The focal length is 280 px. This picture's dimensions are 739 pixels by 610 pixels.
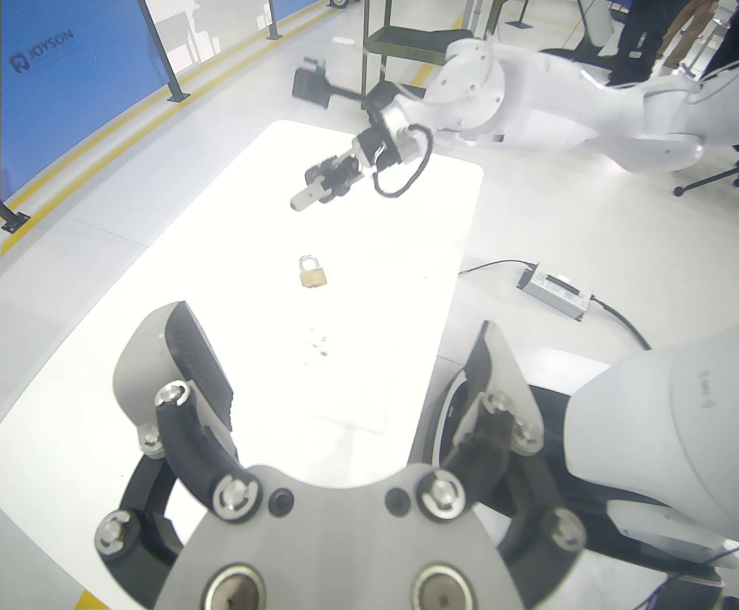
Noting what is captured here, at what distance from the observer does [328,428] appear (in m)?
0.385

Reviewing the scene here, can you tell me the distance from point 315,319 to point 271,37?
12.033 ft

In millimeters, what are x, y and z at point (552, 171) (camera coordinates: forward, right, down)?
(1661, 1272, -856)

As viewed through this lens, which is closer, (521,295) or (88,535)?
(88,535)

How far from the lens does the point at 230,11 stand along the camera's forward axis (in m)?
2.159

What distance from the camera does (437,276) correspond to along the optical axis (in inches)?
20.18

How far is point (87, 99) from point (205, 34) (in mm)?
1176

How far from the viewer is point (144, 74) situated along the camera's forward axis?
5.761 feet

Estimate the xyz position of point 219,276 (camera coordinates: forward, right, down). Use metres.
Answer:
(0.507, -0.240, -0.057)

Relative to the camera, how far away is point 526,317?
113.2cm

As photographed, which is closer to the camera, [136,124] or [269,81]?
[136,124]

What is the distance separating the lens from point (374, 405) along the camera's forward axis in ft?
1.314

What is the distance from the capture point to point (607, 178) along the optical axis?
163.0 centimetres

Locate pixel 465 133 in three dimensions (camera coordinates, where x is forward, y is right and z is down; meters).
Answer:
(0.323, 0.140, -0.210)

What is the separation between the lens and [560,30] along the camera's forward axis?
2949 millimetres

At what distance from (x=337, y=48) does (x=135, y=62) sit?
185.7cm

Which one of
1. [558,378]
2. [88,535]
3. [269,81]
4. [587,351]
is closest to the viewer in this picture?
[88,535]

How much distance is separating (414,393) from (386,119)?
14.46 inches

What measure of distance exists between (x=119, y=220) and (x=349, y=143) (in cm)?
143.2

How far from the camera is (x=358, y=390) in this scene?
410mm

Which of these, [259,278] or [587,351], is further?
[587,351]

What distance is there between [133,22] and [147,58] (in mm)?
221

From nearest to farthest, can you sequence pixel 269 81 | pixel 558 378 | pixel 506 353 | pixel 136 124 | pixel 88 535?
pixel 506 353 → pixel 88 535 → pixel 558 378 → pixel 136 124 → pixel 269 81
